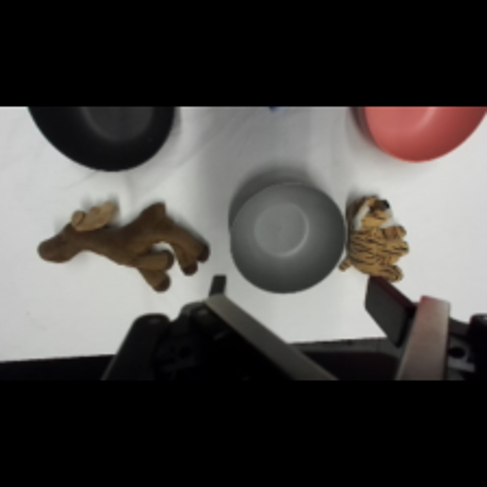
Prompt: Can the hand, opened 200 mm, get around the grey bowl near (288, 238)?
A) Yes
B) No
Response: A

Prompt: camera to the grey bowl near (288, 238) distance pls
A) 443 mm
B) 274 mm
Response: A

